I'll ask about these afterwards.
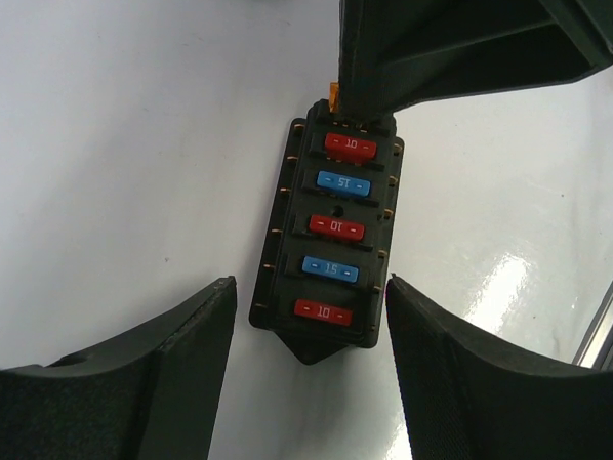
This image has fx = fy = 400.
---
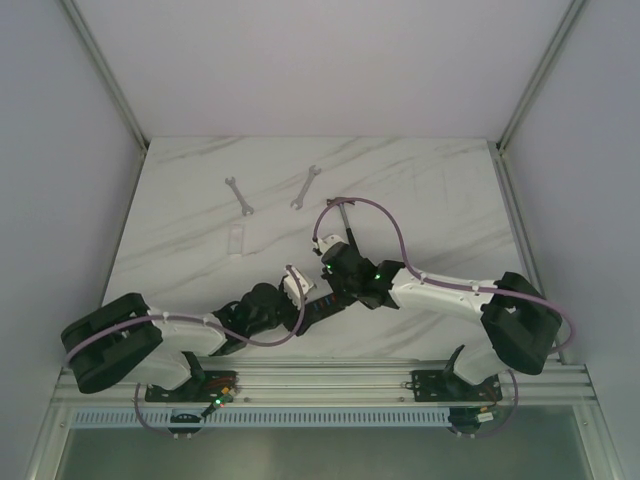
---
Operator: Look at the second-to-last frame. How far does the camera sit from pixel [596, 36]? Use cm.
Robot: 7.9
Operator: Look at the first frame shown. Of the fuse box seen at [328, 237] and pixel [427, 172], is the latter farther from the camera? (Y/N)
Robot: Y
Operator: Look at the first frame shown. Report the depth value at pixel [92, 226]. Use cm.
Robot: 17.4
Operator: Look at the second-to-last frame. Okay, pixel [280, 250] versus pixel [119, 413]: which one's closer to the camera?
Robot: pixel [119, 413]
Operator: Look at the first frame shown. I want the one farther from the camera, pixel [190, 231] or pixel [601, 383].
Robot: pixel [190, 231]
